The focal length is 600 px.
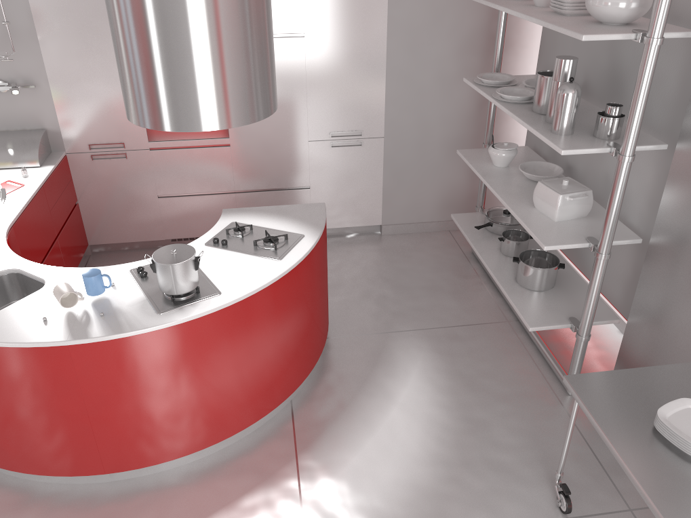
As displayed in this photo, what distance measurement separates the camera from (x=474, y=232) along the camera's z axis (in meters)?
4.29

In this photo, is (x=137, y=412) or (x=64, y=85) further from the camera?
(x=64, y=85)

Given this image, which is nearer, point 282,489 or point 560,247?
point 282,489

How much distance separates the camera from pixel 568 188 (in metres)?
3.28

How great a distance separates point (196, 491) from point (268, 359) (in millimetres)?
703

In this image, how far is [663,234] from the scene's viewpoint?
2909 mm

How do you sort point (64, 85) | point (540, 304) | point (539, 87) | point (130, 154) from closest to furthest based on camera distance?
point (539, 87) → point (540, 304) → point (64, 85) → point (130, 154)

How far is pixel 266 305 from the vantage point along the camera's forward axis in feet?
9.48

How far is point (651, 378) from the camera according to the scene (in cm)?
254

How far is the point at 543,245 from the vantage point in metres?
3.06

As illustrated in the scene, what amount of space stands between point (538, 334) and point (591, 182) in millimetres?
1001

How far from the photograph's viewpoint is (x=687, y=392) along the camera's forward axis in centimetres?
246

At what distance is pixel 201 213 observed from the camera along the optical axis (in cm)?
484

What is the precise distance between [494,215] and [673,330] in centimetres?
163

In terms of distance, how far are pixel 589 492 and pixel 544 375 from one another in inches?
33.1

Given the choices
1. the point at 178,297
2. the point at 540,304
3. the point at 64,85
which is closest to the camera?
the point at 178,297

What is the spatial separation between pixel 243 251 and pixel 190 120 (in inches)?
36.0

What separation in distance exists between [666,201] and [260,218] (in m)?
2.10

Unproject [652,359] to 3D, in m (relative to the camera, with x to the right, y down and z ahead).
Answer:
(1.57, 0.51, 3.07)

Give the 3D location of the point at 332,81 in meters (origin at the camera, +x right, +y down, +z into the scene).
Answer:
(-0.10, -1.32, 4.48)

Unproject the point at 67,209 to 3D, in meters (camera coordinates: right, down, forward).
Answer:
(-2.03, -0.36, 4.39)

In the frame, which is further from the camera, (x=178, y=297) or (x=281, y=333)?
(x=281, y=333)

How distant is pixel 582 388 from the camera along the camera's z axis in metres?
2.49
